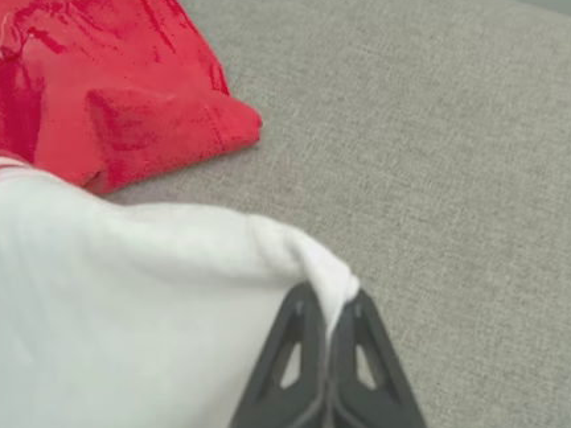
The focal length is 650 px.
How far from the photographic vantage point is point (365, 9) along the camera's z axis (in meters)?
0.37

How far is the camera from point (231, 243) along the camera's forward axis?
0.377 feet

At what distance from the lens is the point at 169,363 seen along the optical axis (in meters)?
0.12

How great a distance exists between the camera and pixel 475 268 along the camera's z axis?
263 millimetres

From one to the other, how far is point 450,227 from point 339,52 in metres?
0.12

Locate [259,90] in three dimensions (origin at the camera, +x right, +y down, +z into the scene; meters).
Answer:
(-0.012, -0.059, 0.314)

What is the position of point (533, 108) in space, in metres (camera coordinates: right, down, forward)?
(0.123, -0.052, 0.320)

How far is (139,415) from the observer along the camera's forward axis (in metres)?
0.12

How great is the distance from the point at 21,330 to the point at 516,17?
33.9 cm

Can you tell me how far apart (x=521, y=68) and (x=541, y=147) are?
2.33 inches

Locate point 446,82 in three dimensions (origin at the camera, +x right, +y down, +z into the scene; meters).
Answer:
(0.081, -0.066, 0.327)

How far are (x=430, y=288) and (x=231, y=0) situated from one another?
0.20 meters

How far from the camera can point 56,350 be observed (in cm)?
13.0

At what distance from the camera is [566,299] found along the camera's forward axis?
0.26 metres

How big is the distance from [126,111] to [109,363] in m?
0.17

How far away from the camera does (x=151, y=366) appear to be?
0.405ft

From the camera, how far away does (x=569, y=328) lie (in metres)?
0.25
